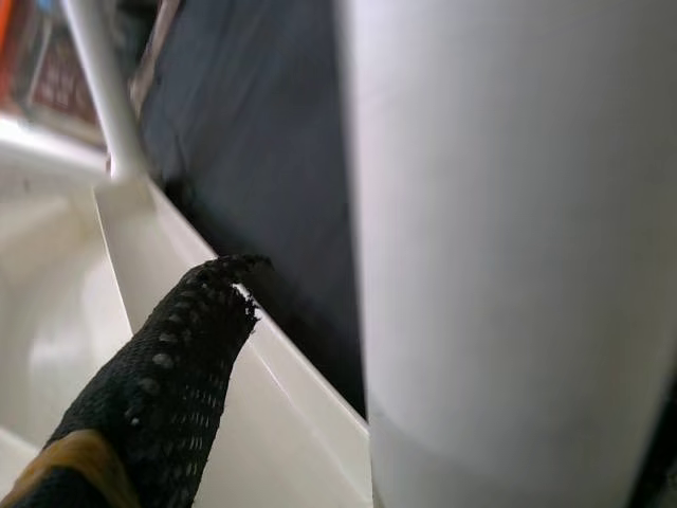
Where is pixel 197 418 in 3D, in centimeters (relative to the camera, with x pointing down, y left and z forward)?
(2.7, 2.2, 6.7)

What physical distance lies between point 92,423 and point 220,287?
33 mm

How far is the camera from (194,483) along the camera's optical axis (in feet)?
0.22

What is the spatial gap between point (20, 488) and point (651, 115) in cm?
13.2

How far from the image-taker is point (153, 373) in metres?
0.06

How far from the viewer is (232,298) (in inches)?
3.42

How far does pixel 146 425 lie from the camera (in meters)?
0.06

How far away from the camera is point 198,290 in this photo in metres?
0.08

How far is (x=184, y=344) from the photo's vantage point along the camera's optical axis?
0.07m

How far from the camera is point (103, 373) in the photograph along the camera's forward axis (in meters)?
0.06

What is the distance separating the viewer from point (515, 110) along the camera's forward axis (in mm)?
104

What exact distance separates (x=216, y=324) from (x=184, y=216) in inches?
10.91

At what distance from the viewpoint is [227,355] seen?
80 millimetres

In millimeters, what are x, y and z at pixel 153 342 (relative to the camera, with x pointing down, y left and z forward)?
(14, 29, 66)

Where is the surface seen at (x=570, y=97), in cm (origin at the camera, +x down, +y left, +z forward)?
(-3.5, -5.4, 9.9)
